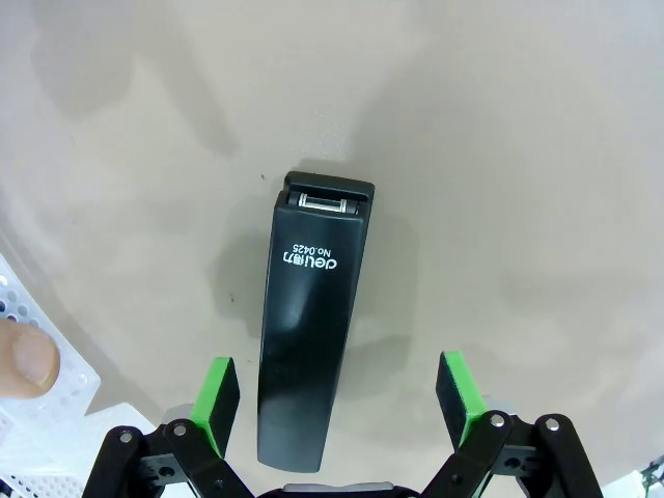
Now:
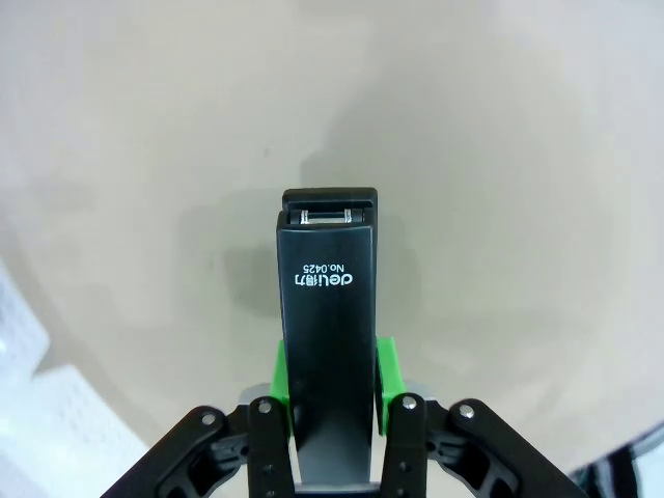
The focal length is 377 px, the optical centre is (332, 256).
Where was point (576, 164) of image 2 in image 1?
[622, 133]
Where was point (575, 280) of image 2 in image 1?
[637, 266]
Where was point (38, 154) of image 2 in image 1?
[50, 211]
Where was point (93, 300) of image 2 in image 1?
[132, 341]
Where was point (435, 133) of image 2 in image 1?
[447, 124]
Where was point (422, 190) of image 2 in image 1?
[445, 192]
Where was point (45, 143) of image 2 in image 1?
[53, 201]
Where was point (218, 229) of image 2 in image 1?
[232, 263]
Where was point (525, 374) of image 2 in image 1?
[591, 372]
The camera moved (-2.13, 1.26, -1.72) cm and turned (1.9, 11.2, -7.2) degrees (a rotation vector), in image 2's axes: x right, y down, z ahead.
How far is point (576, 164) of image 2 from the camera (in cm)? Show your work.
Match in image 1: (622, 133)
Lens distortion: too large to triangulate
Depth ≈ 14.8 cm
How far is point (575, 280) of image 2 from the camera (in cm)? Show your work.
Match in image 1: (637, 266)
Lens distortion: too large to triangulate
Depth ≈ 17.8 cm
